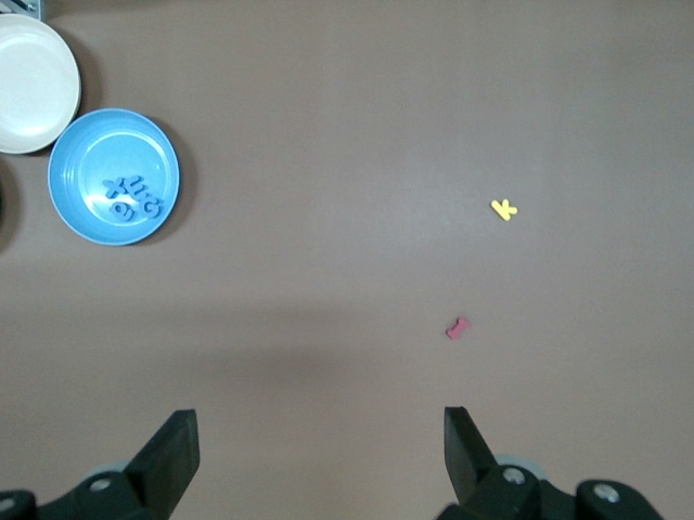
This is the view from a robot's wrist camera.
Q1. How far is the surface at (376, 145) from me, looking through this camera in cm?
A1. The surface at (376, 145) sits about 60.7 centimetres away.

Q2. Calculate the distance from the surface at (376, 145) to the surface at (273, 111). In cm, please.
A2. That's roughly 16.0 centimetres.

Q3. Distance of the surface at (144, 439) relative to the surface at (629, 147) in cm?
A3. Roughly 83.7 centimetres in a straight line.

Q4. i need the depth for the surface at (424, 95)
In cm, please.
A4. The depth is 60.1 centimetres.

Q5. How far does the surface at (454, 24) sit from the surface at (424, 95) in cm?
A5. About 11.0 centimetres.

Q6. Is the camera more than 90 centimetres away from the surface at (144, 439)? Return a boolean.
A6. false

